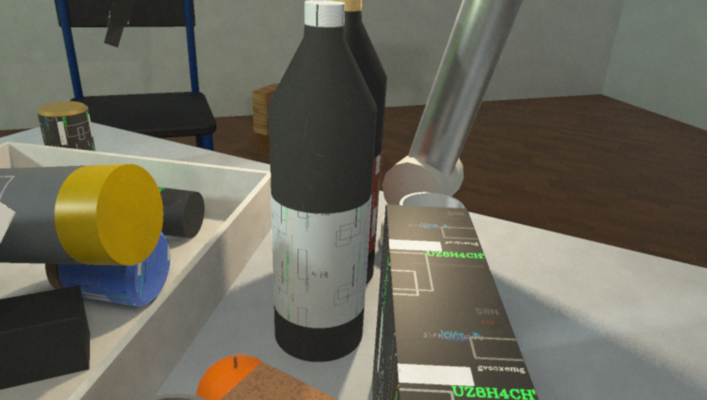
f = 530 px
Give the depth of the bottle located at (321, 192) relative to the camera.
That's 42.0 cm.

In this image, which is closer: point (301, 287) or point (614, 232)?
It's point (301, 287).

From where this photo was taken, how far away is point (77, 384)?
Roughly 45.5 cm from the viewpoint.

